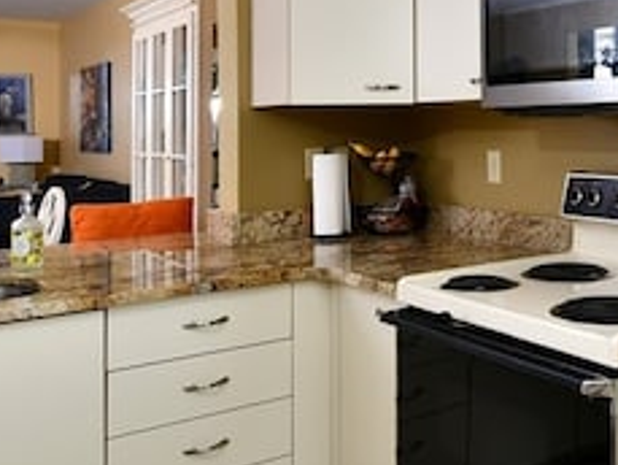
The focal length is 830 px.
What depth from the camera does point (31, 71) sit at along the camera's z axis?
8.84 meters

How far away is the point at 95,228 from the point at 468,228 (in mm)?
1624

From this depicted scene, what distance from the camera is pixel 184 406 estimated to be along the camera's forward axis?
7.57 feet

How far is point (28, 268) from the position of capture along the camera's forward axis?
260 cm

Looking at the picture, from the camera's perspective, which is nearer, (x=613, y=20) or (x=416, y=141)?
(x=613, y=20)

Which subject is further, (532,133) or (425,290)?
(532,133)

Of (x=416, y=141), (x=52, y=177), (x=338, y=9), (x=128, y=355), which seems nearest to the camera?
(x=128, y=355)

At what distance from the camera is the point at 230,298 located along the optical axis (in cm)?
234

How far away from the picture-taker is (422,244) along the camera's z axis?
108 inches

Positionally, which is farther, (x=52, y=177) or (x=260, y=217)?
(x=52, y=177)

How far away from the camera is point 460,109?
9.45 feet

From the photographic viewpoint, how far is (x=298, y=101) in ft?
9.09

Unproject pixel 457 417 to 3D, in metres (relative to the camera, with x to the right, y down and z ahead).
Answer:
(0.33, 0.40, 1.82)

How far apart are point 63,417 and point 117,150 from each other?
17.9 feet

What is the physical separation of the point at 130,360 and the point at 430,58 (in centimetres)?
116

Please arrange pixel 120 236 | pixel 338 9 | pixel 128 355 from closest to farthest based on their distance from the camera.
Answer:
pixel 128 355
pixel 338 9
pixel 120 236

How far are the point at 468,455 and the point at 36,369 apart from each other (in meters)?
1.00

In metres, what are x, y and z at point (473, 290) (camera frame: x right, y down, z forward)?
(0.38, 0.14, 1.92)

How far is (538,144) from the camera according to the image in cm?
252

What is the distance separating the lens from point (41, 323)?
213cm

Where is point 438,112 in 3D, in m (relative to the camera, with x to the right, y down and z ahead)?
(0.47, -0.44, 3.00)

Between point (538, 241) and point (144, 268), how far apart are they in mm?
1142

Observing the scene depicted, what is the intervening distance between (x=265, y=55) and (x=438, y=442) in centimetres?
153
